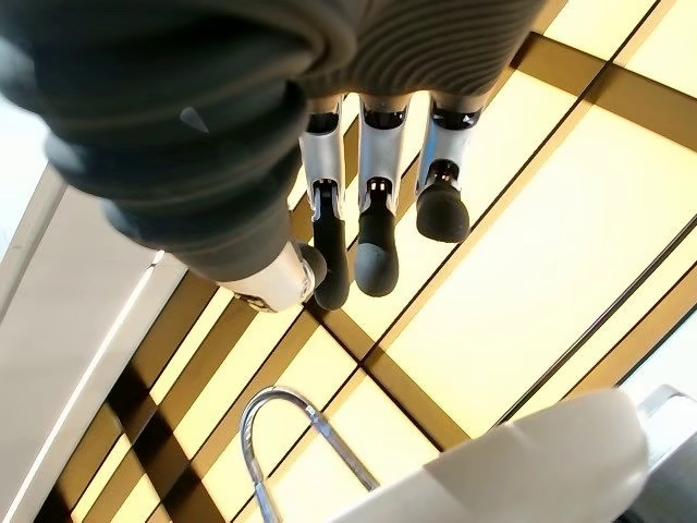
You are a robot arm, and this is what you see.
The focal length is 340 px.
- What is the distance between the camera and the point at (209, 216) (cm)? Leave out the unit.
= 6.1
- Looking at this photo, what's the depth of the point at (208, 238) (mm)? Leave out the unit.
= 64
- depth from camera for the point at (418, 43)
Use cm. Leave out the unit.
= 6.5
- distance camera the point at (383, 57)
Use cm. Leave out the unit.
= 6.8
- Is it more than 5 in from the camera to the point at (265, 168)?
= No
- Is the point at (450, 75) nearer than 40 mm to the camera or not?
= No
